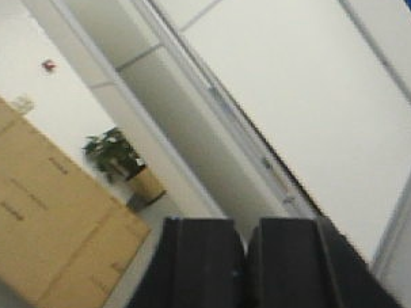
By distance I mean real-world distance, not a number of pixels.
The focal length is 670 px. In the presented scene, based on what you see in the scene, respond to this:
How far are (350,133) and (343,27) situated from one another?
17.83 inches

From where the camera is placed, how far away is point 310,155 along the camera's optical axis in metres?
2.38

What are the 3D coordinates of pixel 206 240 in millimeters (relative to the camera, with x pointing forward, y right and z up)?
(102, 0, -13)

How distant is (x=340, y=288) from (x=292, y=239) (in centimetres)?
1.4

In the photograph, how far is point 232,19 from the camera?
2.29 m

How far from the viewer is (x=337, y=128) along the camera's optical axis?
8.246 ft

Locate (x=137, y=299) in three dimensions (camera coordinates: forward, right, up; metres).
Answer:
(0.093, -0.009, -0.019)

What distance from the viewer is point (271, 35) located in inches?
94.33

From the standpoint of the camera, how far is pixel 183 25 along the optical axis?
2156 mm

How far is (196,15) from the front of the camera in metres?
2.20

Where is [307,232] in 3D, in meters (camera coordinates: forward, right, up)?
(0.103, 0.016, -0.012)

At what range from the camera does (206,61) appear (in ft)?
7.14

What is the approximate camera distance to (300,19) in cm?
251.6

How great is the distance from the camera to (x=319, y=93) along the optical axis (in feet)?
8.19
